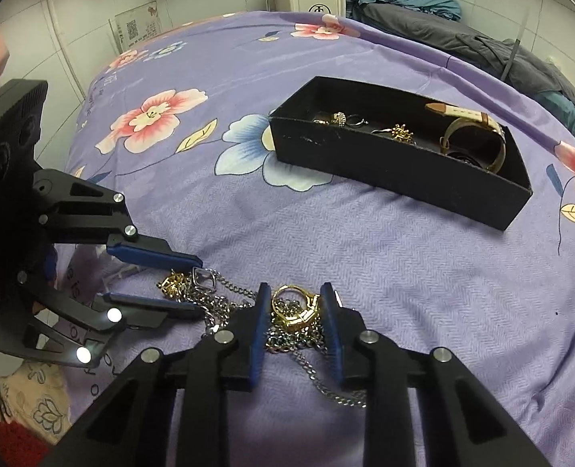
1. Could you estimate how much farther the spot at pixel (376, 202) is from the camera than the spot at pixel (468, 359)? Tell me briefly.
The spot at pixel (376, 202) sits 2.8 inches further back.
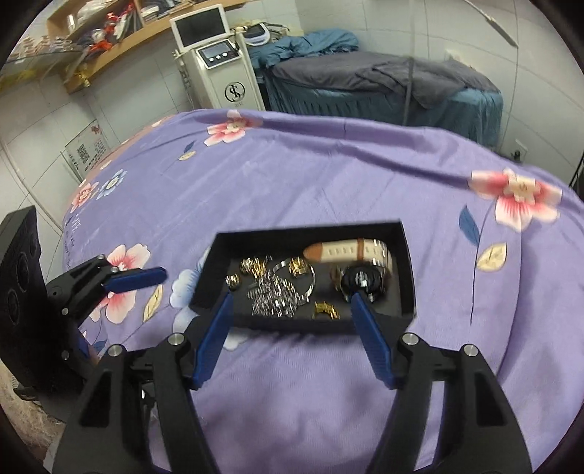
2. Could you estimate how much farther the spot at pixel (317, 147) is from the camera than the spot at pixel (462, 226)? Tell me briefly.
The spot at pixel (317, 147) sits 6.3 inches further back.
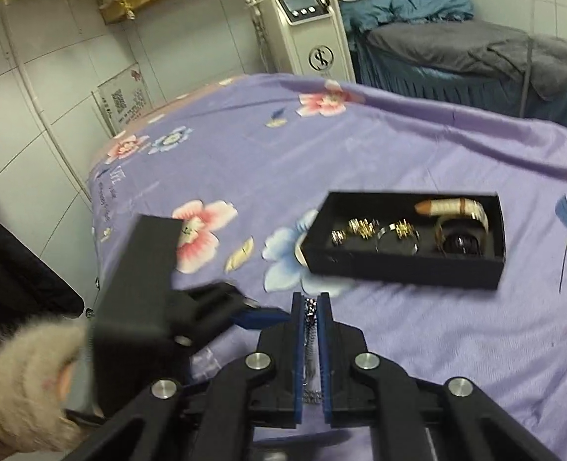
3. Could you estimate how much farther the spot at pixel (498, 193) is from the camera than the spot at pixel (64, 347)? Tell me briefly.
The spot at pixel (498, 193) sits 6.4 inches further back.
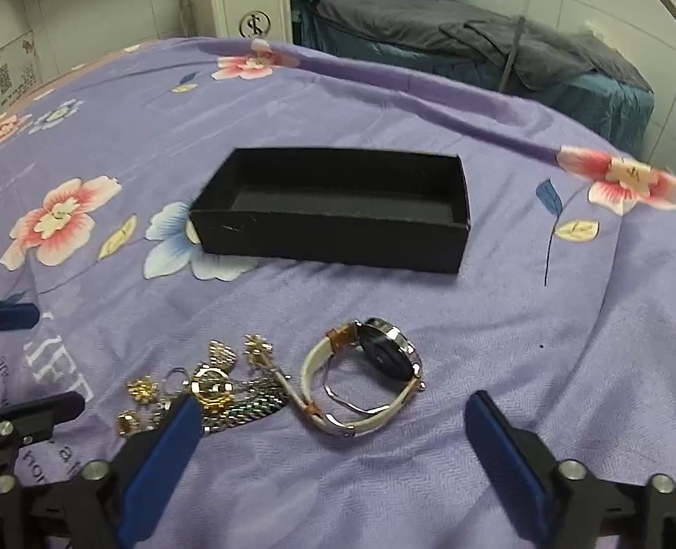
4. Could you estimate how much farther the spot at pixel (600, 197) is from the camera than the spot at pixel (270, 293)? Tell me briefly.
The spot at pixel (600, 197) sits 1.9 inches further back.
